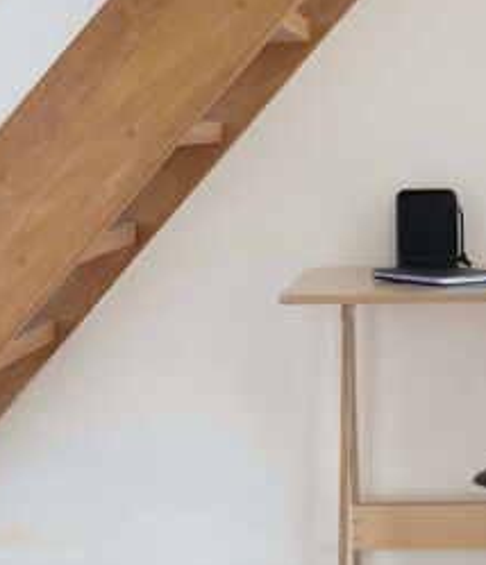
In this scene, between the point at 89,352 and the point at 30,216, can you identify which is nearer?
the point at 30,216

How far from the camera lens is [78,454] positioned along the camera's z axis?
13.3ft

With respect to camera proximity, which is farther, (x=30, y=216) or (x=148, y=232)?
(x=148, y=232)

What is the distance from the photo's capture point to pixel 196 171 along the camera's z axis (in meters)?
3.88

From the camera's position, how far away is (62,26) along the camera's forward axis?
3.93 meters

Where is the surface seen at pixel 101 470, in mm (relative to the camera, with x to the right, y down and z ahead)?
(-337, 446, 4052)

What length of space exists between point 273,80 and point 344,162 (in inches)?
10.5

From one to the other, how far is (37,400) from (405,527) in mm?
947

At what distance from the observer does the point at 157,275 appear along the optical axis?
3990mm

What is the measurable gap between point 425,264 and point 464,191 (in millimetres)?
266

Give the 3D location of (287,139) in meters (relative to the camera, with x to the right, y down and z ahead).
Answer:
(0.10, -0.34, 3.93)

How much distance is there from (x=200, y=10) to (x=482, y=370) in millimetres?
1478

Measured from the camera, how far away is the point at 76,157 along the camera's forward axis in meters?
2.82

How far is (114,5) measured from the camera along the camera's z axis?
2.79 m

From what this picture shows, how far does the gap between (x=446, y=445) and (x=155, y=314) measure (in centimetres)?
75

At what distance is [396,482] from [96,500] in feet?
2.34

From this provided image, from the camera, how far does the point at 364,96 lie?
3.90 m

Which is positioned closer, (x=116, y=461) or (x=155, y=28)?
(x=155, y=28)

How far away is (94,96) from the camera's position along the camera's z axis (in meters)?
2.80

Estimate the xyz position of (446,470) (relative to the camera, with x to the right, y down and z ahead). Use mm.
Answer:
(477, 440, 3960)

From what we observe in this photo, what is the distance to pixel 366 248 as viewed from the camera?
3.93 m
